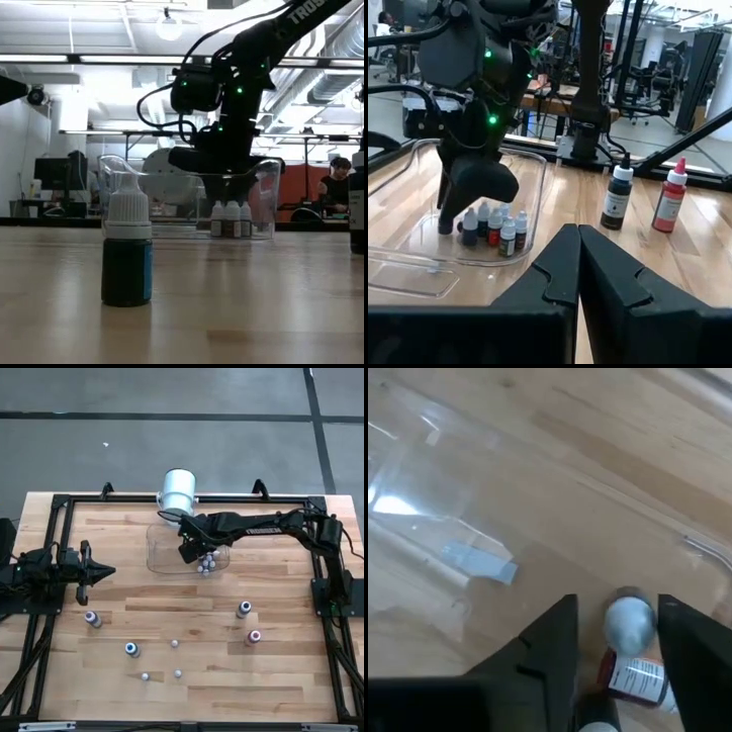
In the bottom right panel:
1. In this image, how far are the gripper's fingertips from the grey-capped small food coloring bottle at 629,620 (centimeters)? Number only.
1.9
